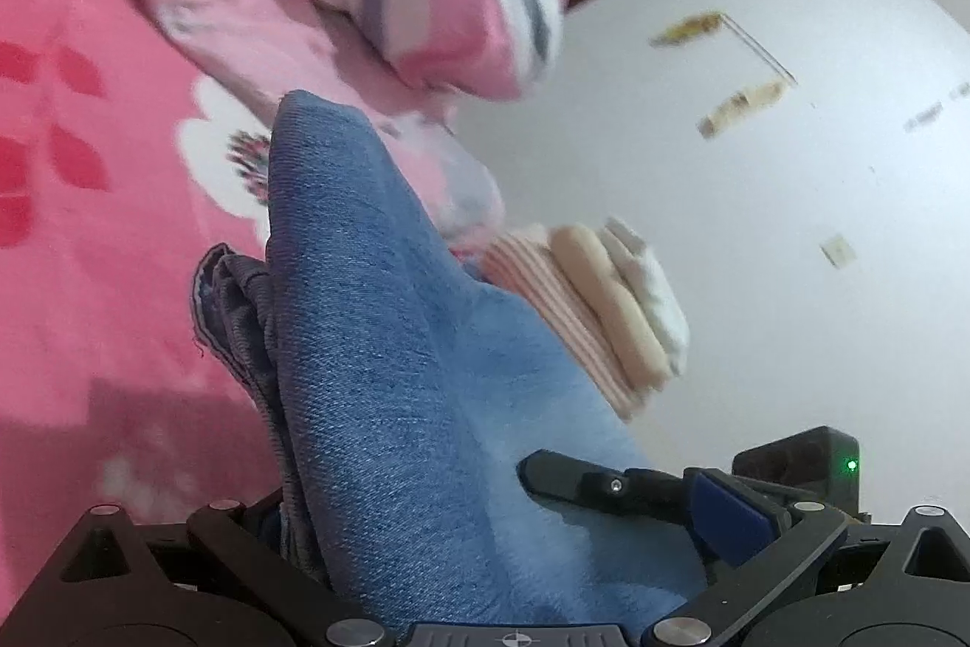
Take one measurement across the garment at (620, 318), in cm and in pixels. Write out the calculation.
Physical size ≈ 24.0 cm
Edge pixels: (563, 226), (662, 387)
Apparent size = sqrt((662 - 563)^2 + (387 - 226)^2) = 189 px
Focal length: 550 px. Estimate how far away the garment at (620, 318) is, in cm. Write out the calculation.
Distance from the camera = focal length * physical size / apparent size = 550 * 24.0 / 189 = 69.8 cm
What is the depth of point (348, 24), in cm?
62.2
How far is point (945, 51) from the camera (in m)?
1.47
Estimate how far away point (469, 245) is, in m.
0.89
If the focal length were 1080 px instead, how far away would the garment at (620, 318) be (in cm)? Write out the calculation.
Distance from the camera = focal length * physical size / apparent size = 1080 * 24.0 / 189 = 137.1 cm
